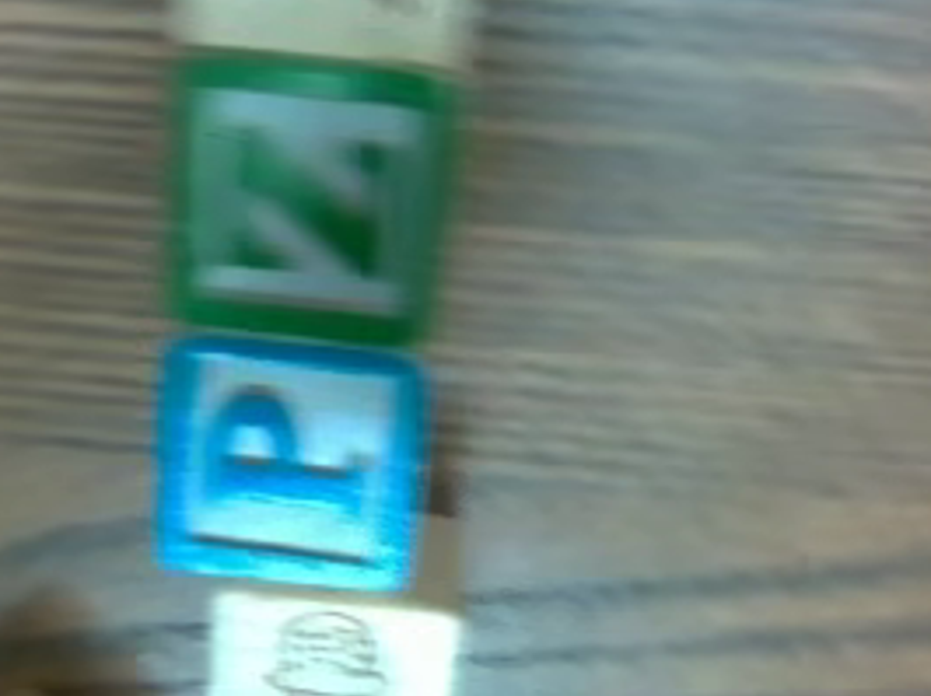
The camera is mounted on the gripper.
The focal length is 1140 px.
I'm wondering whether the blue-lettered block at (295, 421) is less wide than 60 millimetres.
yes
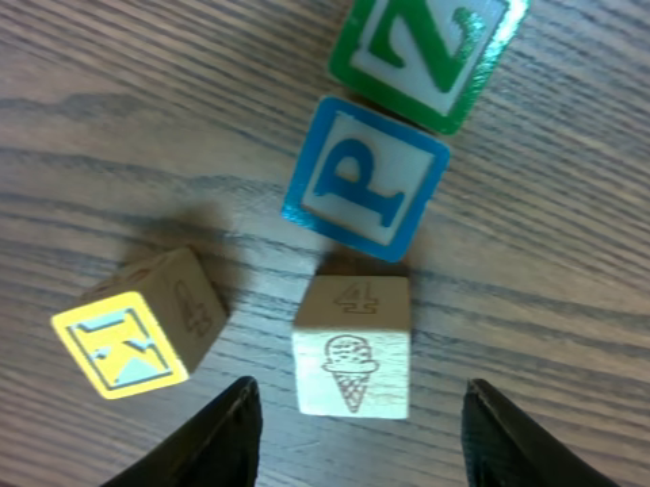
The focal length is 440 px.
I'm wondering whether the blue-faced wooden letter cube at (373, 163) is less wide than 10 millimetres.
no
